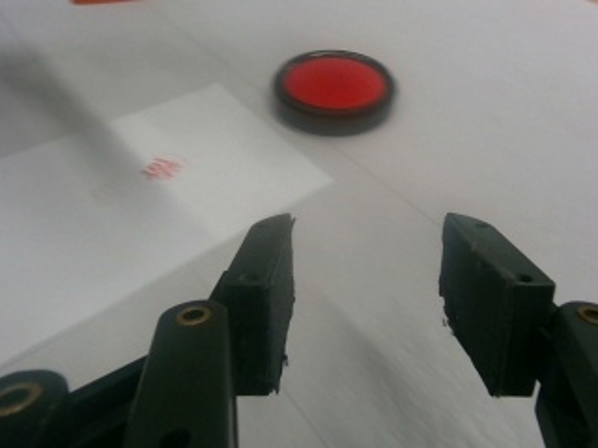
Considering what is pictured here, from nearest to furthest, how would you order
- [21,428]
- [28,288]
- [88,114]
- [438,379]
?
[21,428] < [438,379] < [28,288] < [88,114]

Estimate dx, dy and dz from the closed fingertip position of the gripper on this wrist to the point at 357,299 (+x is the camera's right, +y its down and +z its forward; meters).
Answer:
(0.004, 0.021, 0.037)

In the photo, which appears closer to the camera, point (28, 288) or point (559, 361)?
point (559, 361)

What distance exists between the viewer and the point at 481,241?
0.271ft

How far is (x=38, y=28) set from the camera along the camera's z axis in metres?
0.29

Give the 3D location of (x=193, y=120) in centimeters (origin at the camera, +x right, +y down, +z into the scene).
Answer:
(-5.6, -5.5, 22.2)

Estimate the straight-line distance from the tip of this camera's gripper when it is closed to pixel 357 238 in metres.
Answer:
0.06

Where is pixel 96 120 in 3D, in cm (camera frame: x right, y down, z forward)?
(-10.7, -5.5, 22.4)

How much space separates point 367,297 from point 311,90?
4.82 inches

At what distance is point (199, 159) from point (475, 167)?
135 mm

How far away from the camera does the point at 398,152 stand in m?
0.20

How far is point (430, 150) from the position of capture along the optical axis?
0.664 feet

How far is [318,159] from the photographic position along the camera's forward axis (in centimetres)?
19.9

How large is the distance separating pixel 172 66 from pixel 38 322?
0.17m

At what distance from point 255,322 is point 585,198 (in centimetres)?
17.7

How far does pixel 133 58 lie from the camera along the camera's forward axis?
26.5 cm

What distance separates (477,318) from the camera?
8.0cm

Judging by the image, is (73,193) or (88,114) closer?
(73,193)

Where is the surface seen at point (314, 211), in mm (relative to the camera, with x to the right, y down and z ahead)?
(7, -5, 178)

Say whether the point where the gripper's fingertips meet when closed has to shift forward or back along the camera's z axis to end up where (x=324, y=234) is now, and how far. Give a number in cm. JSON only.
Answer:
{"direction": "forward", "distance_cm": 5.8}

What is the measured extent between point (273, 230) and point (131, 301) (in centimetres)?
8.3

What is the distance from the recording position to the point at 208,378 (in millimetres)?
55

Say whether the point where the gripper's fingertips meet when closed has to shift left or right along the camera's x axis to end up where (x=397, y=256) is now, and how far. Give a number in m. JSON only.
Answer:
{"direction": "right", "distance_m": 0.021}

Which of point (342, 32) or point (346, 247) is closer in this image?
point (346, 247)

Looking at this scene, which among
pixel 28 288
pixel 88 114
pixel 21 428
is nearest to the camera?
pixel 21 428

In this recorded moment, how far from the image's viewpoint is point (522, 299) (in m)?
0.07

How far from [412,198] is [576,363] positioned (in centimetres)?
12.8
